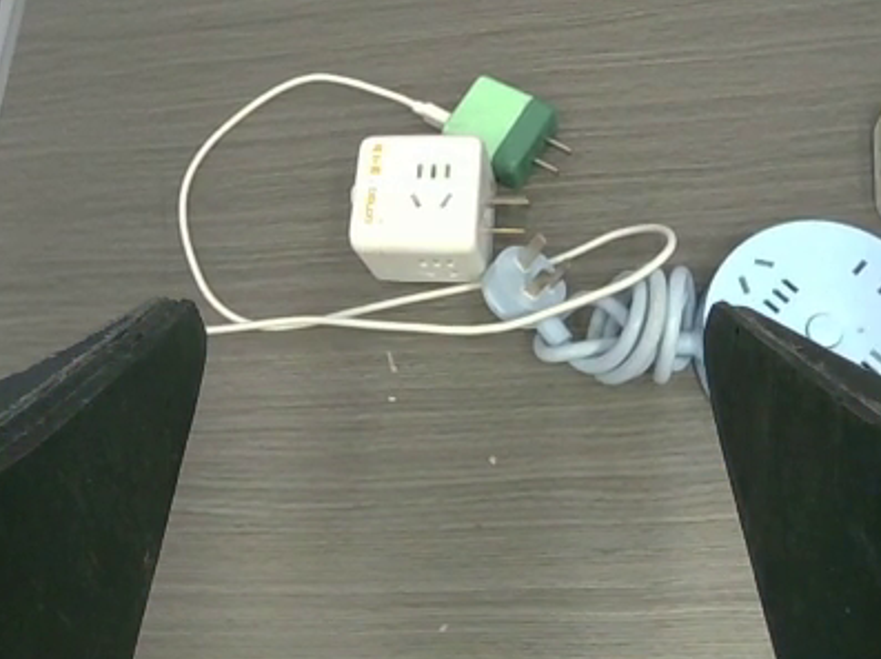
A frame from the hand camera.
Which direction in the image should the round blue socket move to be in line with the gripper? Say right or left.
Options: left | right
=> left
Does 10 centimeters of forward motion undershoot the round blue socket, in terms of where the gripper's fingertips end up?
Options: No | Yes
=> Yes
